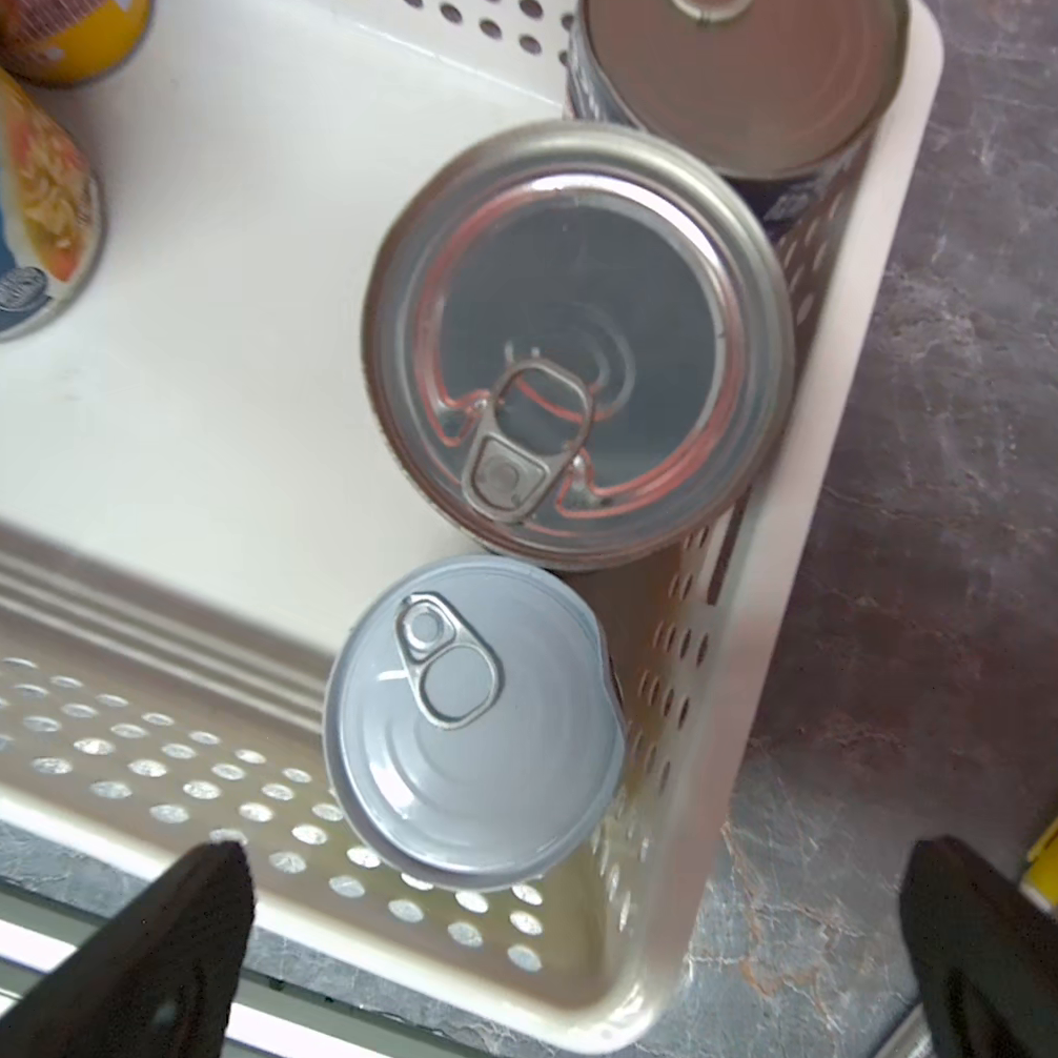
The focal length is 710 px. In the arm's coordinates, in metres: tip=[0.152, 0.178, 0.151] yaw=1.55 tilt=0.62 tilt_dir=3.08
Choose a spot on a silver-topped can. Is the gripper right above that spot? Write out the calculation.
Silver-topped can: pixel (476, 747)
Going straight down, the gripper lands at: (559, 759)
Error right in the picture ≈ -0.020 m
Error up in the picture ≈ 0.003 m
Picture right, in the arm's axes = (cos(yaw), sin(yaw)) = (cos(1.55), sin(1.55)) = (0.021, 1.000)
Picture up, in the arm's axes = (-sin(yaw), cos(yaw)) = (-1.000, 0.021)
Move = error right × picture right + error up × picture up = -0.020 × (0.021, 1.000) + 0.003 × (-1.000, 0.021) = (-0.003, -0.020) m
Goal = tip + move = (0.152, 0.178) + (-0.003, -0.020) = (0.149, 0.158) m
Length of the move = √((-0.003)² + (-0.020)²) = 0.02022 m
Lined up (within 0.02 m)? 0.02022 ≥ 0.02, so no
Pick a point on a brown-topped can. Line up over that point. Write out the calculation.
Brown-topped can: pixel (743, 2)
Going straight down, the gripper lands at: (559, 759)
Error right in the picture ≈ 0.038 m
Error up in the picture ≈ 0.158 m
Picture right, in the arm's axes = (cos(yaw), sin(yaw)) = (cos(1.55), sin(1.55)) = (0.021, 1.000)
Picture up, in the arm's axes = (-sin(yaw), cos(yaw)) = (-1.000, 0.021)
Move = error right × picture right + error up × picture up = 0.038 × (0.021, 1.000) + 0.158 × (-1.000, 0.021) = (-0.157, 0.041) m
Goal = tip + move = (0.152, 0.178) + (-0.157, 0.041) = (-0.005, 0.219) m
Length of the move = √((-0.157)² + 0.041²) = 0.162 m
Lined up before the move (within 0.02 m)? 0.162 ≥ 0.02, so no
